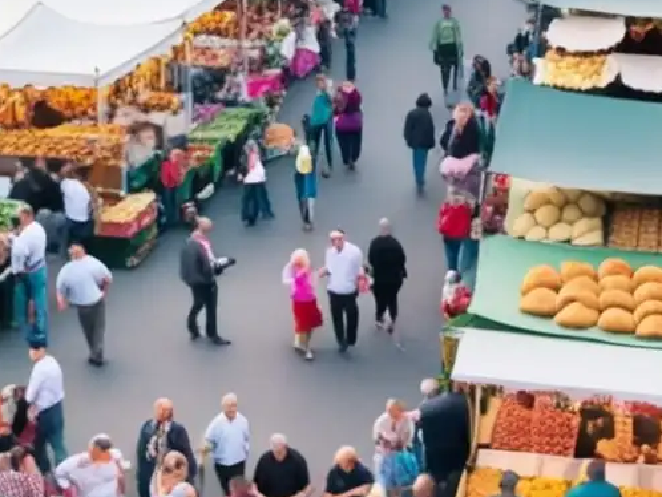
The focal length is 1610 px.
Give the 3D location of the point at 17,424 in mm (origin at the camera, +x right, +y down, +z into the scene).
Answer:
(-2431, 1372, 12707)

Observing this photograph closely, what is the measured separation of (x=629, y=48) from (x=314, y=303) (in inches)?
258

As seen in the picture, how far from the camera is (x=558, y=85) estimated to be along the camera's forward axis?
59.5ft

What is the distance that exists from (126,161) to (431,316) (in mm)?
4409

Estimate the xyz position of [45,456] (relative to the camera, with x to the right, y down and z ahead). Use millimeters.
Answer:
(-2265, 1658, 12982)

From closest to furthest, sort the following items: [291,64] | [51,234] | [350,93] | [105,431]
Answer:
[105,431] < [51,234] < [350,93] < [291,64]

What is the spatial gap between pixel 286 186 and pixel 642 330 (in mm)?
8772

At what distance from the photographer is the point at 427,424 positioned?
11887mm

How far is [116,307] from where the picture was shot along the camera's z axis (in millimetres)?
16583

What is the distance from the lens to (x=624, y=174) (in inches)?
584

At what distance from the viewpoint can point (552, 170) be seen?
48.9ft

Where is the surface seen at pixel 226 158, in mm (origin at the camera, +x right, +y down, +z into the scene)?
(-1310, -1130, 20445)

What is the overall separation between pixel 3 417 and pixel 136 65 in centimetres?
710

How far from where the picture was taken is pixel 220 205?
19.5 m

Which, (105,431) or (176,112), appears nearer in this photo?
(105,431)

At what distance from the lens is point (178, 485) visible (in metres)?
10.7

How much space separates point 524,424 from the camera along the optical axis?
12537mm

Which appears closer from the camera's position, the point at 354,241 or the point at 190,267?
the point at 190,267

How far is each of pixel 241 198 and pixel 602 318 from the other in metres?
8.13

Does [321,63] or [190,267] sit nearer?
[190,267]

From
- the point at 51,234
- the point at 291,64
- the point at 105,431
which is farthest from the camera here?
the point at 291,64

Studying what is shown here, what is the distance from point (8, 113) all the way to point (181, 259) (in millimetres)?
5534

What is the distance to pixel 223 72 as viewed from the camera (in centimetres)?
2270
